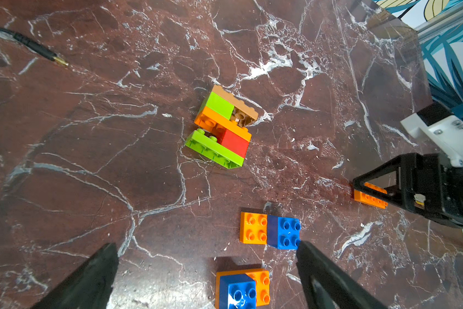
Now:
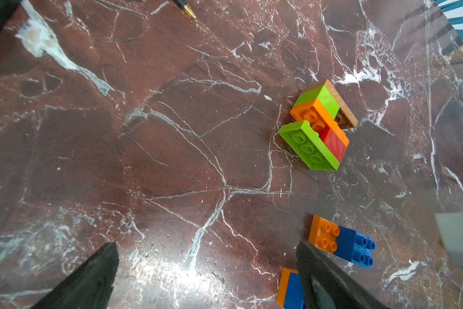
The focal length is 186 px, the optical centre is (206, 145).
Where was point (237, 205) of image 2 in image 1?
[151, 226]
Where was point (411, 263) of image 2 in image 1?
[364, 226]
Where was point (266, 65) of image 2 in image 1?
[159, 85]
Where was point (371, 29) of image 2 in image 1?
[271, 21]
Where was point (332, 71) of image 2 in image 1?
[235, 71]
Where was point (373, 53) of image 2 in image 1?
[279, 41]
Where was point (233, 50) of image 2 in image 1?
[118, 82]
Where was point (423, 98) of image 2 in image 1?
[343, 68]
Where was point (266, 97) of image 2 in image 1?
[164, 115]
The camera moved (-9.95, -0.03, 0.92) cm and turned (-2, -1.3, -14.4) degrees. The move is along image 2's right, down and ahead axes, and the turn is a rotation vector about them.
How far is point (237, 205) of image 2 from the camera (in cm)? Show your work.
In image 1: (151, 226)
Lens distortion: small, but non-square pixels can throw off triangulation
Estimated depth: about 18.2 cm
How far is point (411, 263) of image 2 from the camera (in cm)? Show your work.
In image 1: (364, 226)
Lens distortion: small, but non-square pixels can throw off triangulation
Estimated depth: about 29.6 cm
